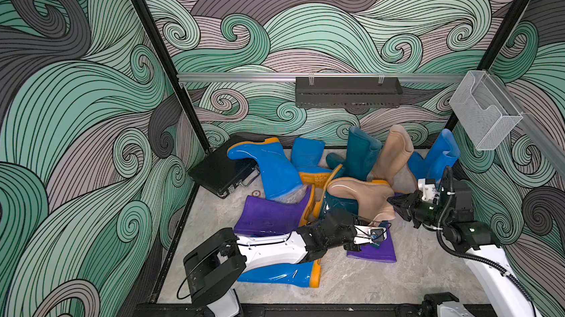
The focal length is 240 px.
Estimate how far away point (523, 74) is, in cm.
78.3
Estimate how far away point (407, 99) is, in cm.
106.3
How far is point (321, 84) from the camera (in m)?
0.975
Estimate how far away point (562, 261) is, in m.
0.661
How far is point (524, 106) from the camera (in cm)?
77.3
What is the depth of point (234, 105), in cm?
109.8
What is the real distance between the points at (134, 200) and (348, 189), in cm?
71.4
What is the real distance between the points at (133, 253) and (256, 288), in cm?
40.6
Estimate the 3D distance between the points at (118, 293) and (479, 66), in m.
1.444
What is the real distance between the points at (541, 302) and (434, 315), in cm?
35.6
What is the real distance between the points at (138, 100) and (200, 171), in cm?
38.1
